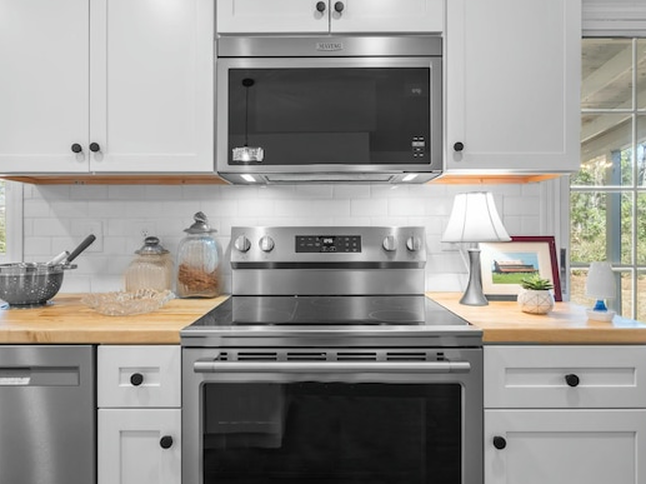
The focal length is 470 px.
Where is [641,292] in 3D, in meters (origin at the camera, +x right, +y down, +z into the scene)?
(1.40, 0.22, 2.10)

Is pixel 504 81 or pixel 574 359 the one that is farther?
pixel 504 81

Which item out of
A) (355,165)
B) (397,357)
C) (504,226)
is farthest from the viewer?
(504,226)

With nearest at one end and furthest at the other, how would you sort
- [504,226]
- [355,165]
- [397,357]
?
1. [397,357]
2. [355,165]
3. [504,226]

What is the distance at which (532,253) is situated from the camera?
6.51 feet

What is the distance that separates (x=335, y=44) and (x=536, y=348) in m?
1.21

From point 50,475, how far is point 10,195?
1262mm

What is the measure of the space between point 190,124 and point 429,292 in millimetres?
1205

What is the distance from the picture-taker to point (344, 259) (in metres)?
1.95

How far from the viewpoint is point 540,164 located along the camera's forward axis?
5.68 feet

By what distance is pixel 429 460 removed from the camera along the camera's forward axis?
55.5 inches

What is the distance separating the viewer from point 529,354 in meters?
1.41

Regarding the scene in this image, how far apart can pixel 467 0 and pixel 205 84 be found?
39.1 inches

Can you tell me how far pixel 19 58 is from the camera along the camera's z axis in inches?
67.1

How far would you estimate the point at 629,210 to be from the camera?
2.09 meters

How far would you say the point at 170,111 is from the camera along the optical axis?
1711 mm

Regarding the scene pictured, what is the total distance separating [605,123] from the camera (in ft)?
6.83

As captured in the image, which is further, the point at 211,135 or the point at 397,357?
the point at 211,135

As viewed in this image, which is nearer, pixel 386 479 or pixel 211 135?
pixel 386 479

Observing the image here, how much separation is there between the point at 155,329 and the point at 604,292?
1426mm

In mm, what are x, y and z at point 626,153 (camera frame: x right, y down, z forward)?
(1325, -388, 2086)

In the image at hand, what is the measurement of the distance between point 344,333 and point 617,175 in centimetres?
153

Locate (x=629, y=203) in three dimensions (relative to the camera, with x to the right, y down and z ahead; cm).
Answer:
(134, -17, 209)
